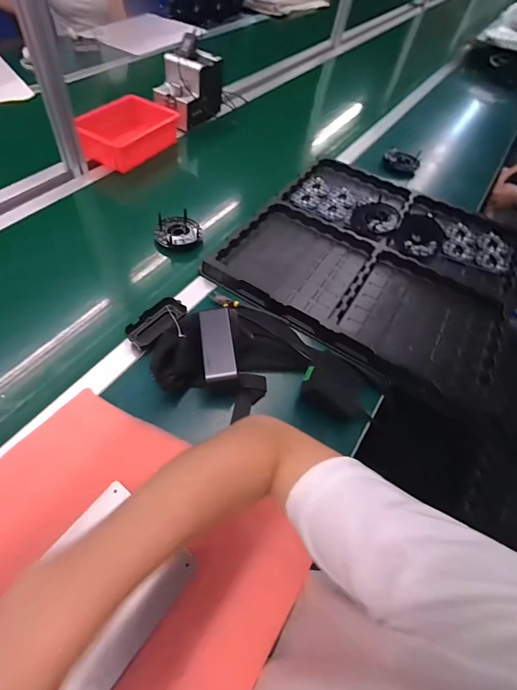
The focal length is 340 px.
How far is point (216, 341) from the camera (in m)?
0.502
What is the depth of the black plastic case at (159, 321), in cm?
58.2
